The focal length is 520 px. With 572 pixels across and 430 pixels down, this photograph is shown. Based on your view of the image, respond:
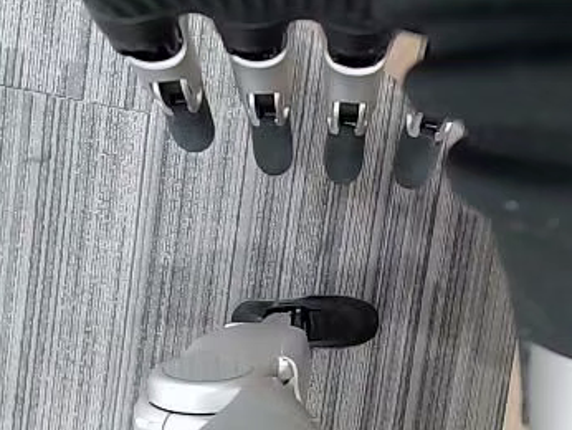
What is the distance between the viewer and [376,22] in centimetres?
7.4

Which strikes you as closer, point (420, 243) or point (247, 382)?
point (247, 382)

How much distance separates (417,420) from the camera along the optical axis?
647 millimetres

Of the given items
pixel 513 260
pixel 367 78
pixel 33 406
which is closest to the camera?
pixel 513 260

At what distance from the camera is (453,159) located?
69 millimetres

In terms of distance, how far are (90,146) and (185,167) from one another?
0.109 m

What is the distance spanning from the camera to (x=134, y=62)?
0.501ft

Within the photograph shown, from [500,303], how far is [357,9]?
2.207 ft

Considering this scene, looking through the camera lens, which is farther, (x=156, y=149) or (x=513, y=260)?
(x=156, y=149)

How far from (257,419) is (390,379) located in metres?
0.442

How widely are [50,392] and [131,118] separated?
33.7cm

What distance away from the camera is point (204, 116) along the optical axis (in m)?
0.189

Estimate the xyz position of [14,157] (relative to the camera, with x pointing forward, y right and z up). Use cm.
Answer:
(62.0, -30.7, 6.1)

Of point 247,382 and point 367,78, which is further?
point 247,382

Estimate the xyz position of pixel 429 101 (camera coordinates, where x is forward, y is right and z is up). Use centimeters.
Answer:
(6.8, 1.8, 1.4)

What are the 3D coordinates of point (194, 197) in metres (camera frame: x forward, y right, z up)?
(0.637, -0.109, 0.019)

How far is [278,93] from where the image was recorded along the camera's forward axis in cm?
18.3

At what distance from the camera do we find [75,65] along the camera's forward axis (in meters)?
0.634

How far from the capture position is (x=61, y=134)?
2.055ft

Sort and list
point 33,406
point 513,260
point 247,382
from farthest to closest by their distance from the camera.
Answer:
point 33,406 > point 247,382 > point 513,260

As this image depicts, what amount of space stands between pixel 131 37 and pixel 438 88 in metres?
0.088

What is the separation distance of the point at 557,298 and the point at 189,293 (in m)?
0.590

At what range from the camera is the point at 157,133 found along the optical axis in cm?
63.8
